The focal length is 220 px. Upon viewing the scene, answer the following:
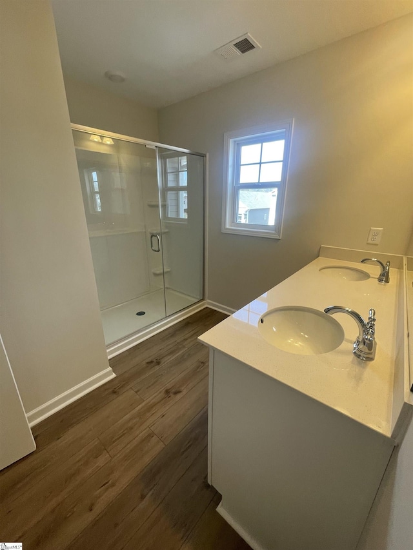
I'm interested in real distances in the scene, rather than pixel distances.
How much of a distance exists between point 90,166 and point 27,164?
4.87 feet

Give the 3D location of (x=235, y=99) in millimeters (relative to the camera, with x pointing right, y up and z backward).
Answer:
(278, 1702, -2125)

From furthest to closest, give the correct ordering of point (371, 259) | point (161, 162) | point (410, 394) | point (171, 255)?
1. point (171, 255)
2. point (161, 162)
3. point (371, 259)
4. point (410, 394)

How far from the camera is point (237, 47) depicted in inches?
64.5

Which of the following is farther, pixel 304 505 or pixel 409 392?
pixel 304 505

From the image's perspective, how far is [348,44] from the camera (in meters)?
1.53

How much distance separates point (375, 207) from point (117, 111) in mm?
2812

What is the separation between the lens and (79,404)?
1.56 metres

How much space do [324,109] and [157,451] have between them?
263 cm

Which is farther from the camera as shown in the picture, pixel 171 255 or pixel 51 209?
pixel 171 255

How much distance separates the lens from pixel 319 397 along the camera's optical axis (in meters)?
0.60

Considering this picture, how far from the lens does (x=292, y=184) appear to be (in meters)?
1.97

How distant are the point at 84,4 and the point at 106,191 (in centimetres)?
153

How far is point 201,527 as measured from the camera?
3.23ft

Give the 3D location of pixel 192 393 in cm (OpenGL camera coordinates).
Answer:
(-10, -89, -164)

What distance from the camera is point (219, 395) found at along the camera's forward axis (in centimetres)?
85

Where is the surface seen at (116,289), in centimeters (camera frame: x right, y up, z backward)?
(-120, -19, -291)

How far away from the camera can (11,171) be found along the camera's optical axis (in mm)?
1107

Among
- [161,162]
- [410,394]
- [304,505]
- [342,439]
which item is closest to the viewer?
[410,394]

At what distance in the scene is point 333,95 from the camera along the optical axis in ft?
5.41

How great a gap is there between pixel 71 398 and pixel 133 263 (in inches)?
69.5

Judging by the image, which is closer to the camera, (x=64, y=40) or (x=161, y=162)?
(x=64, y=40)

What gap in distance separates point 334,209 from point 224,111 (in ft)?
4.83
